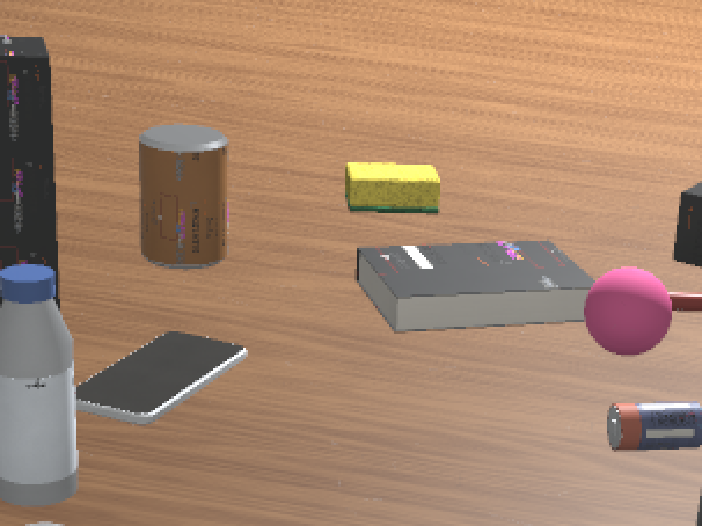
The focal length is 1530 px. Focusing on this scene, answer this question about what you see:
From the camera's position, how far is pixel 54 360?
0.92 meters

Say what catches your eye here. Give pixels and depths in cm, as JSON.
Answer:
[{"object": "can", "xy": [184, 195], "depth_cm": 132.5}, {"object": "box", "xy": [1, 163], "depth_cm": 118.0}]

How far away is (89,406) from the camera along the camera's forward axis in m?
1.07

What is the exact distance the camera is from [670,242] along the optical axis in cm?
148.8

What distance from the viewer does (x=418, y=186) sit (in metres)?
1.52

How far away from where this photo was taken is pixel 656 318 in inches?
46.05

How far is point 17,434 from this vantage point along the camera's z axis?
0.93 meters

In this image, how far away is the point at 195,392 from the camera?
3.634 ft

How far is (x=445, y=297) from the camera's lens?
4.052 ft
